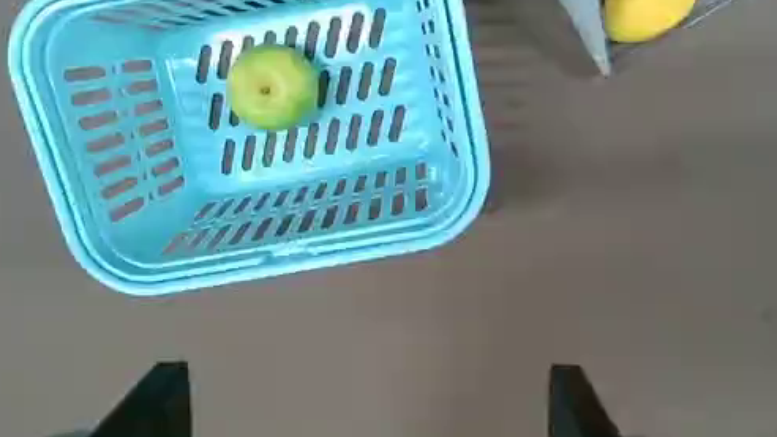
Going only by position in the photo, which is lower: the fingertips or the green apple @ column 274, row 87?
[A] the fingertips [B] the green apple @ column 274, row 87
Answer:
[A] the fingertips
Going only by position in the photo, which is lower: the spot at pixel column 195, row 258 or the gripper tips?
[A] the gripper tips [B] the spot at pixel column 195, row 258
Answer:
[A] the gripper tips
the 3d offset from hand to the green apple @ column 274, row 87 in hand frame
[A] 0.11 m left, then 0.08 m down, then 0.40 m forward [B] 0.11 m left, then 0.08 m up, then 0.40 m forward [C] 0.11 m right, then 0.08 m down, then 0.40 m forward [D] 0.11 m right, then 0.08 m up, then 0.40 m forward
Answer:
[B] 0.11 m left, then 0.08 m up, then 0.40 m forward
